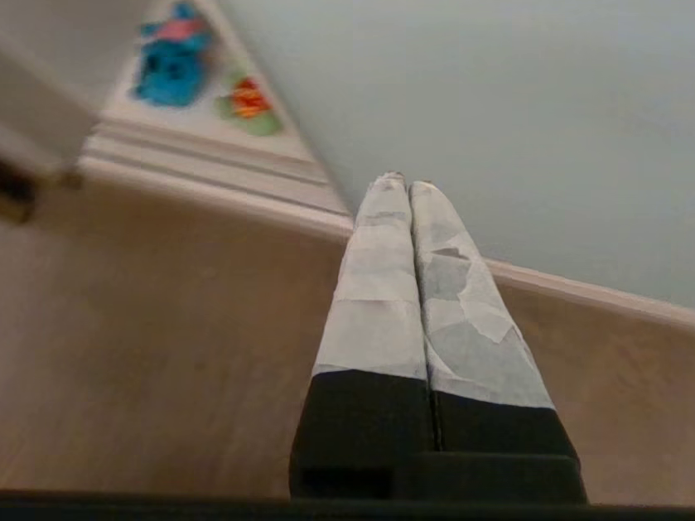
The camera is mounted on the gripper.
Operator: Edge to edge, how wide is the teal-blue plush toy at (171, 83)?
A) 9.0 inches
B) 4.2 inches
Robot: B)
Operator: From end to end, how long is the teal-blue plush toy at (171, 83)?
A) 12.9 inches
B) 7.6 inches
Robot: B)
Operator: what is distance of the teal-blue plush toy at (171, 83) to the camera
A) 13.2 inches
B) 22.0 inches
C) 36.8 inches
D) 7.9 inches
Robot: C)
